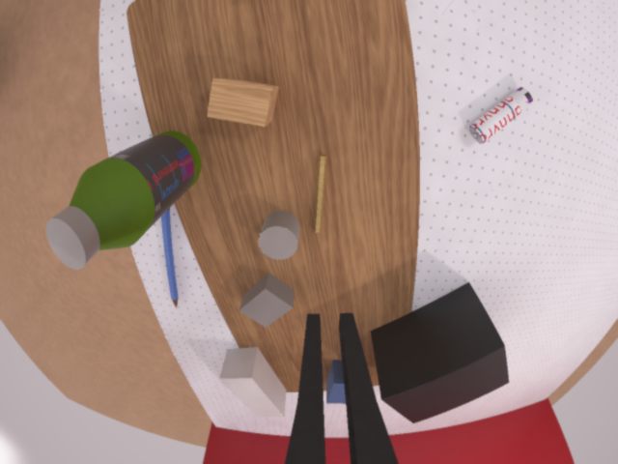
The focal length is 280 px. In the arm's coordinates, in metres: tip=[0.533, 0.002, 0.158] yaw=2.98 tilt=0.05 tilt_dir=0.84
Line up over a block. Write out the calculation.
Block: at (267, 301)
Where the gripper would land: (325, 222)
Offset right in the image ~ -0.052 m
Offset up in the image ~ -0.070 m
Image right, in the arm's axes = (cos(yaw), sin(yaw)) = (cos(2.98), sin(2.98)) = (-0.987, 0.161)
Image up, in the arm's axes = (-sin(yaw), cos(yaw)) = (-0.161, -0.987)
Move = offset right * image right + offset up * image up = -0.052 * (-0.987, 0.161) + (-0.070) * (-0.161, -0.987) = (0.063, 0.061) m
Target = tip + move = (0.533, 0.002) + (0.063, 0.061) = (0.596, 0.063) m
Length of the move = sqrt(0.063**2 + 0.061**2) = 0.088 m
Already lined up (within 0.02 m)? 0.088 >= 0.02, so no
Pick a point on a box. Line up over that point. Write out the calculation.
Box: at (439, 356)
Where the gripper would land: (325, 222)
Offset right in the image ~ 0.113 m
Offset up in the image ~ -0.105 m
Image right, in the arm's axes = (cos(yaw), sin(yaw)) = (cos(2.98), sin(2.98)) = (-0.987, 0.161)
Image up, in the arm's axes = (-sin(yaw), cos(yaw)) = (-0.161, -0.987)
Move = offset right * image right + offset up * image up = 0.113 * (-0.987, 0.161) + (-0.105) * (-0.161, -0.987) = (-0.095, 0.122) m
Target = tip + move = (0.533, 0.002) + (-0.095, 0.122) = (0.438, 0.124) m
Length of the move = sqrt((-0.095)**2 + 0.122**2) = 0.155 m
Already lined up (within 0.02 m)? 0.155 >= 0.02, so no
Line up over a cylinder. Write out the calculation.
Cylinder: at (279, 235)
Where the gripper would land: (325, 222)
Offset right in the image ~ -0.036 m
Offset up in the image ~ 0.004 m
Image right, in the arm's axes = (cos(yaw), sin(yaw)) = (cos(2.98), sin(2.98)) = (-0.987, 0.161)
Image up, in the arm's axes = (-sin(yaw), cos(yaw)) = (-0.161, -0.987)
Move = offset right * image right + offset up * image up = -0.036 * (-0.987, 0.161) + 0.004 * (-0.161, -0.987) = (0.035, -0.010) m
Target = tip + move = (0.533, 0.002) + (0.035, -0.010) = (0.568, -0.008) m
Length of the move = sqrt(0.035**2 + (-0.010)**2) = 0.036 m
Already lined up (within 0.02 m)? 0.036 >= 0.02, so no
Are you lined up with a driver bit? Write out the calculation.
Driver bit: at (320, 192)
Where the gripper would land: (325, 222)
Offset right in the image ~ -0.004 m
Offset up in the image ~ 0.031 m
Image right, in the arm's axes = (cos(yaw), sin(yaw)) = (cos(2.98), sin(2.98)) = (-0.987, 0.161)
Image up, in the arm's axes = (-sin(yaw), cos(yaw)) = (-0.161, -0.987)
Move = offset right * image right + offset up * image up = -0.004 * (-0.987, 0.161) + 0.031 * (-0.161, -0.987) = (-0.001, -0.031) m
Target = tip + move = (0.533, 0.002) + (-0.001, -0.031) = (0.532, -0.029) m
Length of the move = sqrt((-0.001)**2 + (-0.031)**2) = 0.031 m
Lined up (within 0.02 m)? 0.031 >= 0.02, so no
